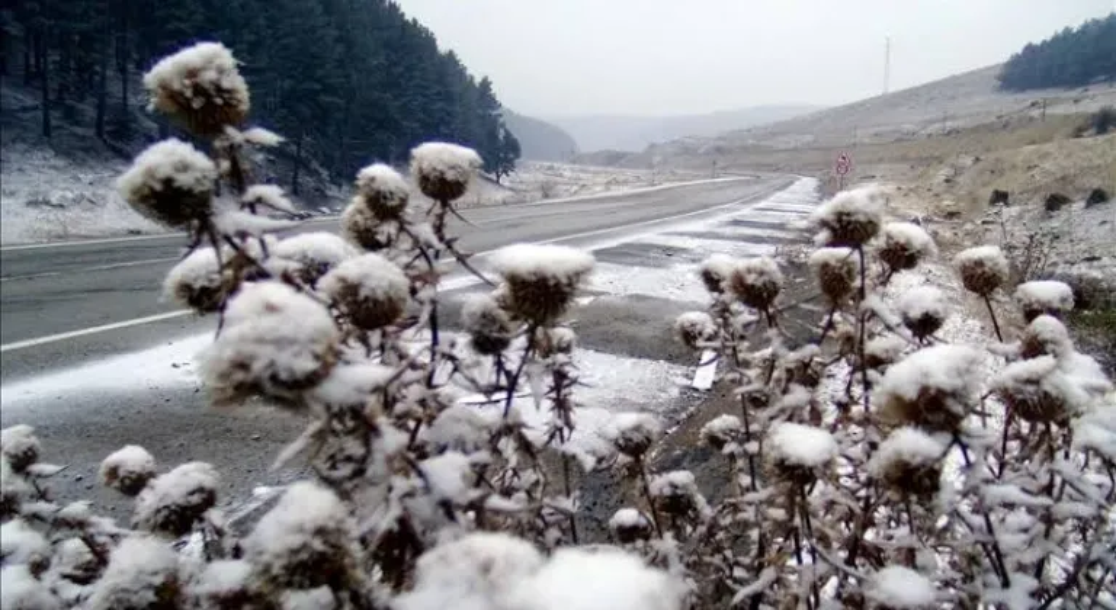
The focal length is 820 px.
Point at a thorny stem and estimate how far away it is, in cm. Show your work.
Position in the image: (988, 526)
Edges: (959, 437), (1007, 587)
Span in pixels = √((1007 − 959)² + (587 − 437)²) = 157 px
Real span ≈ 8.4 cm
Depth = focal length × real span ÷ span in pixels = 820 × 8.4 ÷ 157 = 43.9 cm
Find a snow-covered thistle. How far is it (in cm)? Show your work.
Position in the image: (199, 87)
Edges: (148, 70), (249, 106)
Span in pixels = √((249 − 148)² + (106 − 70)²) = 107 px
Real span ≈ 4.5 cm
Depth = focal length × real span ÷ span in pixels = 820 × 4.5 ÷ 107 = 34.5 cm
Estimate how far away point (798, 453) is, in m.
0.40
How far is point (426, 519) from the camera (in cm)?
32.0
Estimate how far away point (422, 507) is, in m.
0.32
